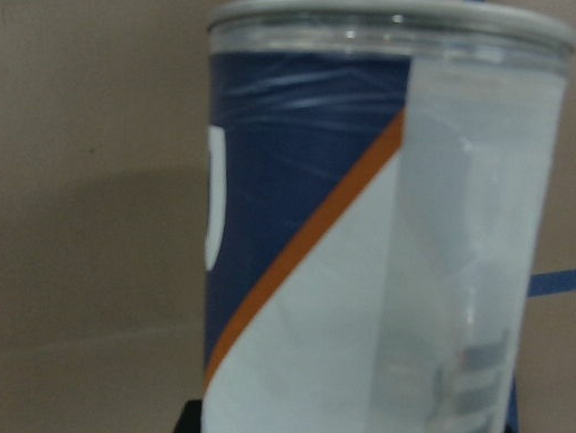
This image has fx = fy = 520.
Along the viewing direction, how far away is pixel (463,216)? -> 9.6 cm
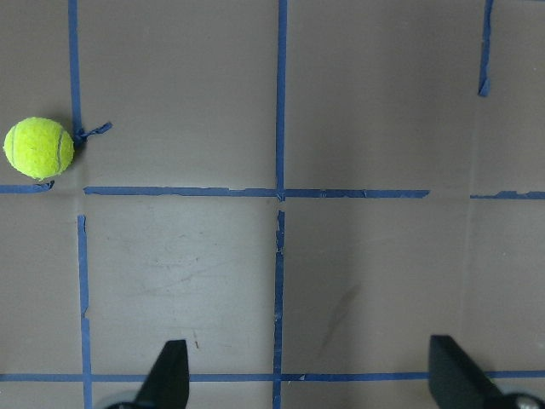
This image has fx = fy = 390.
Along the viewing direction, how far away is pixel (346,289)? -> 50.1 cm
